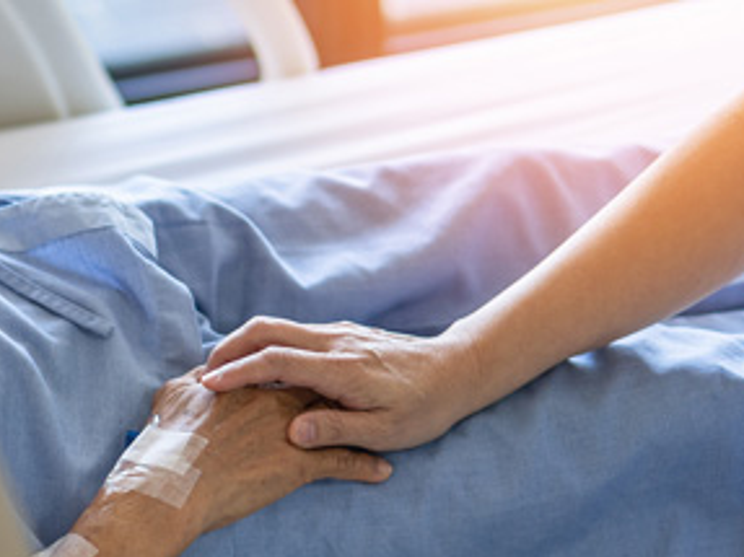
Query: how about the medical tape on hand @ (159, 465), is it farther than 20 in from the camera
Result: Yep.
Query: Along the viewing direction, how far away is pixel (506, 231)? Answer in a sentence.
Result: Its depth is about 53.2 in.
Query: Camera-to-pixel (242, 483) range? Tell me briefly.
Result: About 45.0 in from the camera.
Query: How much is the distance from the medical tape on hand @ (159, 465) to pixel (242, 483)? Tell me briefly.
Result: Looks like 1.9 in.
